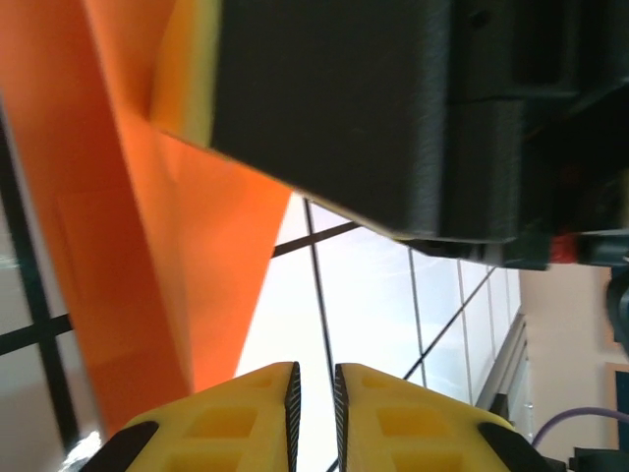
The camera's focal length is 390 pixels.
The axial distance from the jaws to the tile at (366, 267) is 10.2 cm.
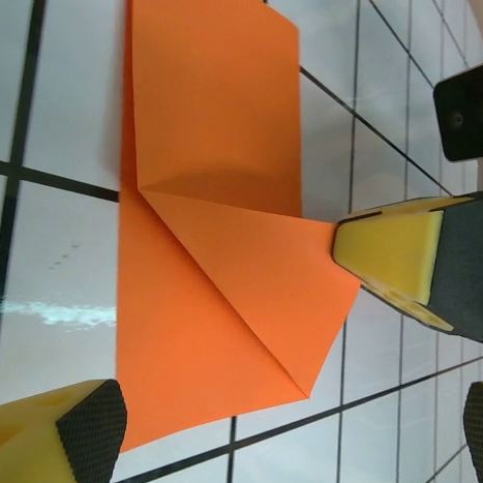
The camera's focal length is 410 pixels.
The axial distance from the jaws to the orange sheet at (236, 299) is 6.6 cm.
